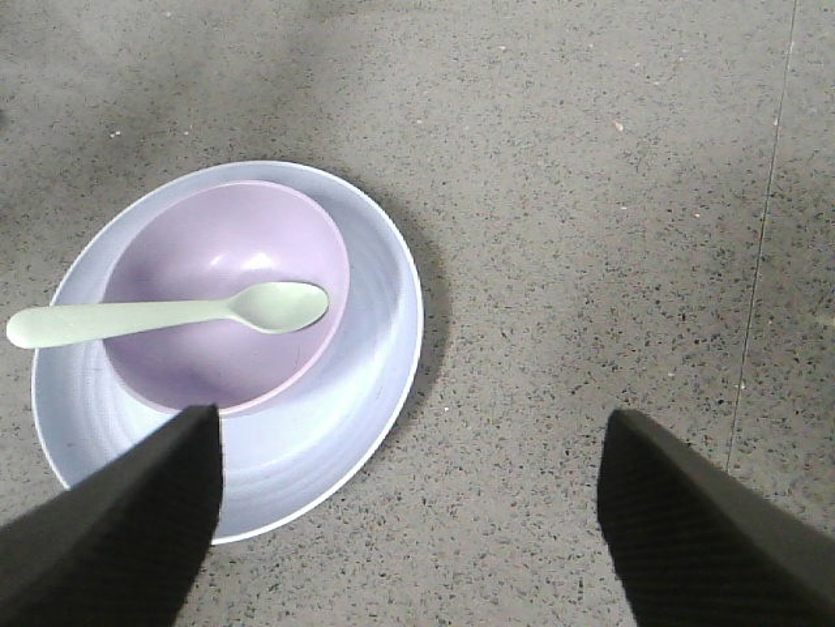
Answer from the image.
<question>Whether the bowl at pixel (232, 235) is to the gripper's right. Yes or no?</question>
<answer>No</answer>
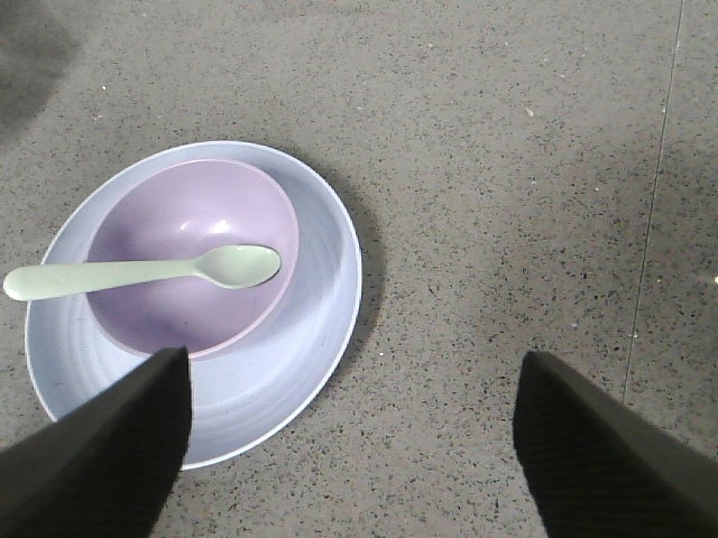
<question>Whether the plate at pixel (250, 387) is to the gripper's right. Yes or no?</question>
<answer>No</answer>
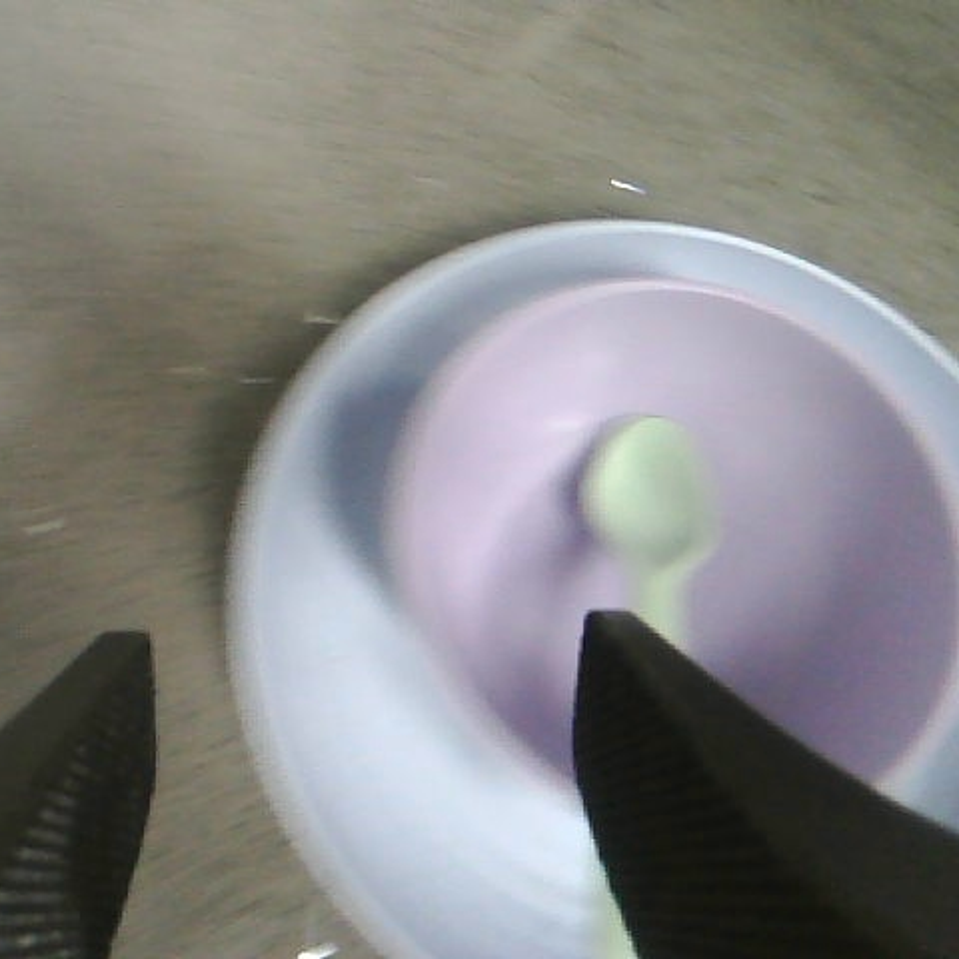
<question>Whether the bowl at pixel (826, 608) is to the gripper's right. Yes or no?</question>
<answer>Yes</answer>
